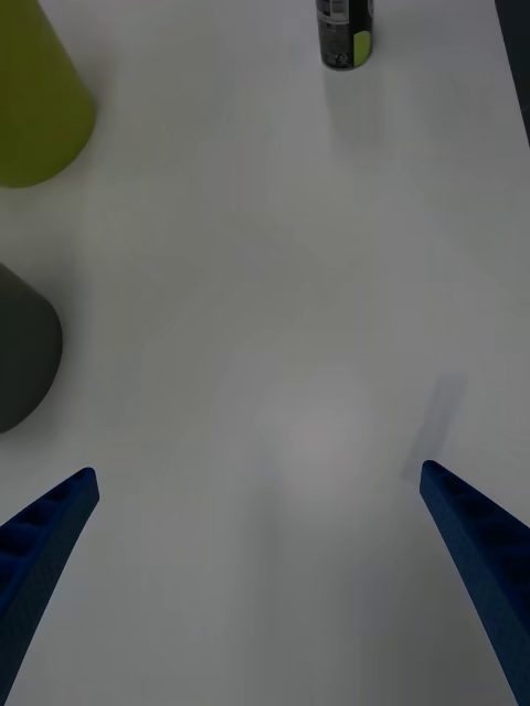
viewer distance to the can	409 millimetres
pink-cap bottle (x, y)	not visible
